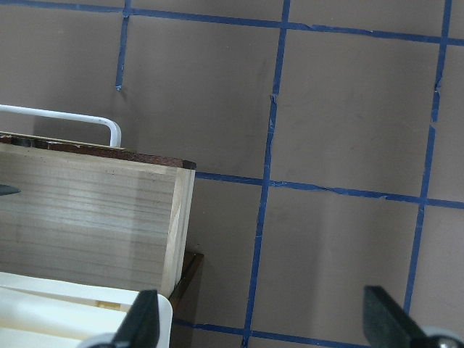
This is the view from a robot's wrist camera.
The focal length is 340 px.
The vertical component of the white bar handle at (114,141)'s offset from the gripper axis, in the wrist image, is 7.5 cm up.
The side of the gripper that the white bar handle at (114,141) is on is the left.
